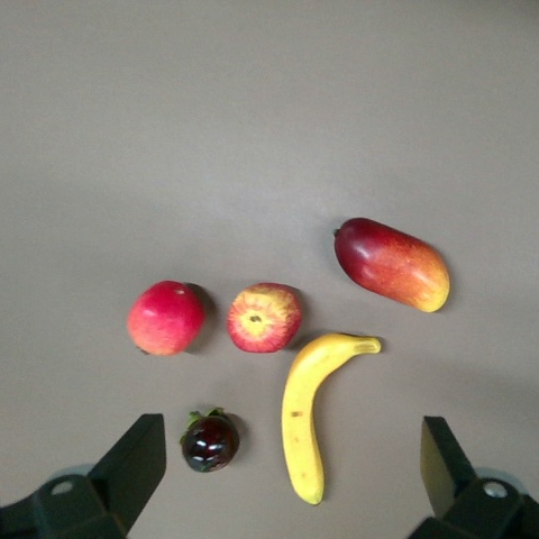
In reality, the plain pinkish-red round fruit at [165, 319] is 0.08m wide.
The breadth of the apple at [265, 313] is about 0.07m.
